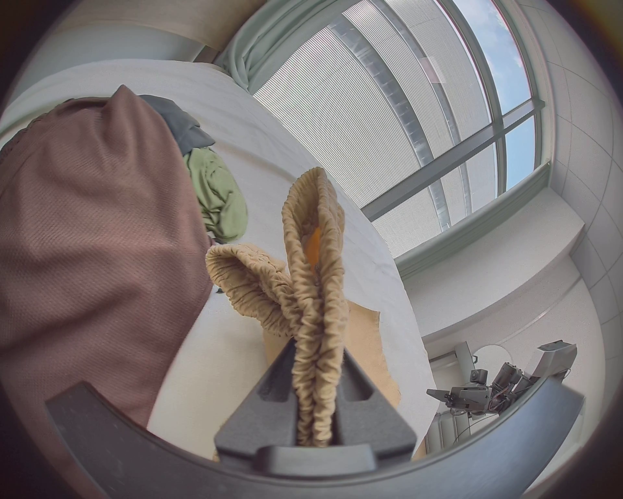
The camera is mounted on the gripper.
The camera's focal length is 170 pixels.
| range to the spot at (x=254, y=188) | 31.2 cm |
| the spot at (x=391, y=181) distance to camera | 132.9 cm |
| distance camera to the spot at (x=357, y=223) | 90.8 cm |
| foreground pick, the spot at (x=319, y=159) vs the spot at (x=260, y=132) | the spot at (x=260, y=132) |
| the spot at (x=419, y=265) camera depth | 179.7 cm |
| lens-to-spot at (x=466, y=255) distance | 156.8 cm |
